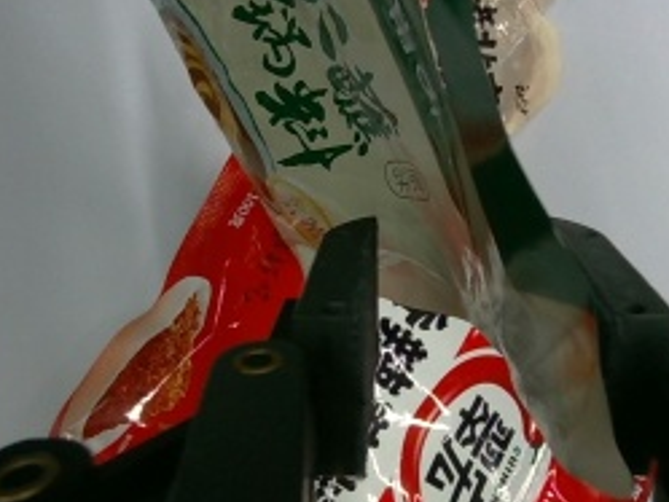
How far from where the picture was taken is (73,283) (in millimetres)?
239

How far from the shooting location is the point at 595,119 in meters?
0.278

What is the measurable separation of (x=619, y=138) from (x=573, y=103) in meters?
0.029

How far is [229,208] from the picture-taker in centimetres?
23.7

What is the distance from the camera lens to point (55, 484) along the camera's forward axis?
0.060 m

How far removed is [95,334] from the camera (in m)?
0.236

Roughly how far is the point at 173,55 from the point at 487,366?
191 millimetres

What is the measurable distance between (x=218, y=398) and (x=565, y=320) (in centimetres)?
4.5

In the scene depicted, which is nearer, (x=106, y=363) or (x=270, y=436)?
(x=270, y=436)

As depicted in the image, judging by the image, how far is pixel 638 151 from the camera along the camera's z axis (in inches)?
10.92

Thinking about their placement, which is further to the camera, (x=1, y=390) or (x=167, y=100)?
(x=167, y=100)

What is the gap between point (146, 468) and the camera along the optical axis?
0.068 m

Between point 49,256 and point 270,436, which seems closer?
point 270,436

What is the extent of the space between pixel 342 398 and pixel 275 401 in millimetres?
14

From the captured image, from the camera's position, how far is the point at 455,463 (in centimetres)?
23.9

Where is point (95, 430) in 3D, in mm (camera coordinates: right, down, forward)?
(-83, 63, 220)

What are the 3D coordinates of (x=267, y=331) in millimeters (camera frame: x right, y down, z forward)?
(-24, 30, 225)
